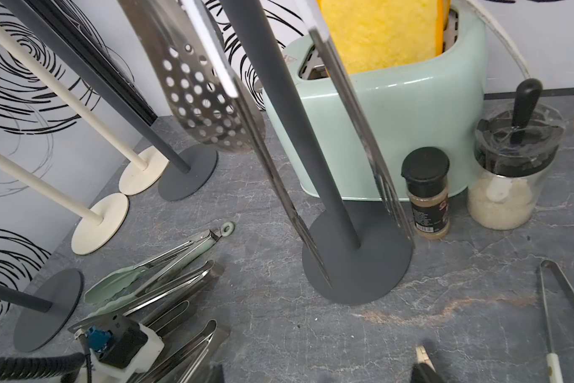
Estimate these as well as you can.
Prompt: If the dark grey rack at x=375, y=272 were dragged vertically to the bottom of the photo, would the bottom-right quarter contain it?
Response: yes

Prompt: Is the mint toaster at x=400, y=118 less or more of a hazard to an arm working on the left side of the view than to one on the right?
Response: less

